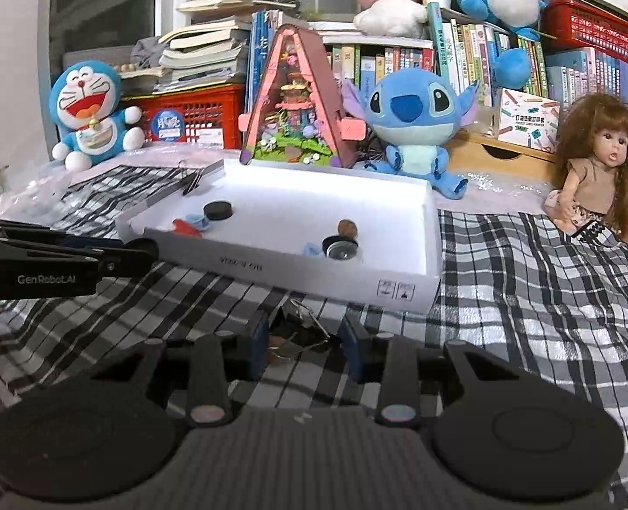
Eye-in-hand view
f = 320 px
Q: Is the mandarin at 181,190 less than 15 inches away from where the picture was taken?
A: I can't tell, because I don't see any mandarin.
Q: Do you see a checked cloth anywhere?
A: Yes.
